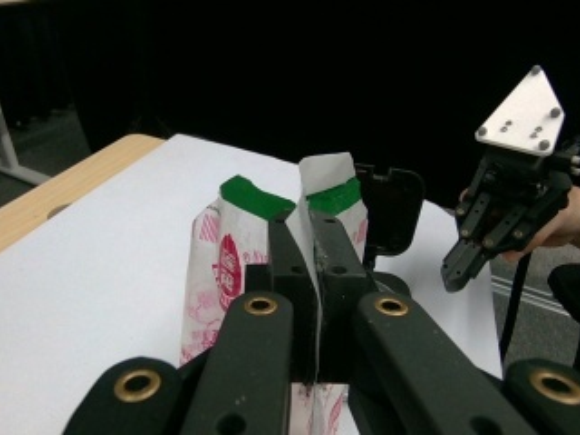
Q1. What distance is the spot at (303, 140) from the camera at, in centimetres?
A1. About 145 centimetres

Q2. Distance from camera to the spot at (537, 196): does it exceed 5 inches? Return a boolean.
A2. True

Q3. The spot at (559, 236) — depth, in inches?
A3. About 15 inches

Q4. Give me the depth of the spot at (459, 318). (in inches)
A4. About 16 inches

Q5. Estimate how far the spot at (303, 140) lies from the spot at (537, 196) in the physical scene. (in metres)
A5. About 1.17 metres

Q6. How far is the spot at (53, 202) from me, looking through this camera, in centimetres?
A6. About 51 centimetres

